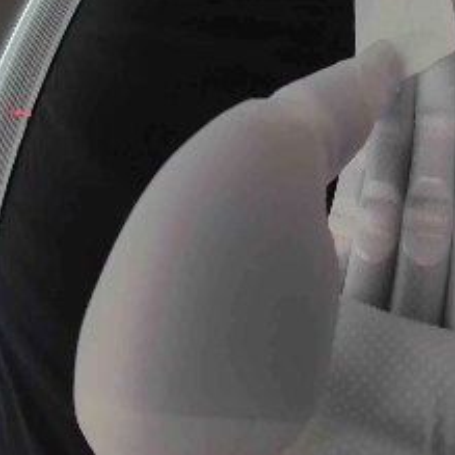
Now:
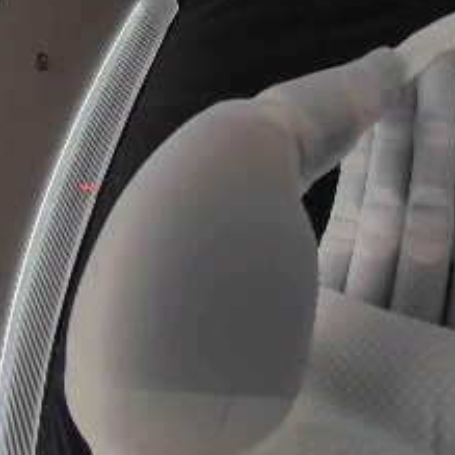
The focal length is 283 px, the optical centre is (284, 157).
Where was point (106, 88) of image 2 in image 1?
[41, 10]
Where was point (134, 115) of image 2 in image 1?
[66, 39]
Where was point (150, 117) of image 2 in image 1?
[83, 43]
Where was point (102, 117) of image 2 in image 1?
[35, 40]
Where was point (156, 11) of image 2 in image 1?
out of view
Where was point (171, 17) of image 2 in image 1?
out of view
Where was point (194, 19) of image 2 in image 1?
out of view
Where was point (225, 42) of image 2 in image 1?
out of view
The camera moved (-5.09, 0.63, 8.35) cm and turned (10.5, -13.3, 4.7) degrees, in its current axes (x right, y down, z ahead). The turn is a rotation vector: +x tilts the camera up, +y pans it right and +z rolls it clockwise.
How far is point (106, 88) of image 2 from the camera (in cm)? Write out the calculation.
Same point in image 1: (41, 10)
Lens distortion: too large to triangulate
Depth ≈ 106.3 cm
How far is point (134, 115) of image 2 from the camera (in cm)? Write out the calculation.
Same point in image 1: (66, 39)
Lens distortion: too large to triangulate
Depth ≈ 112.8 cm
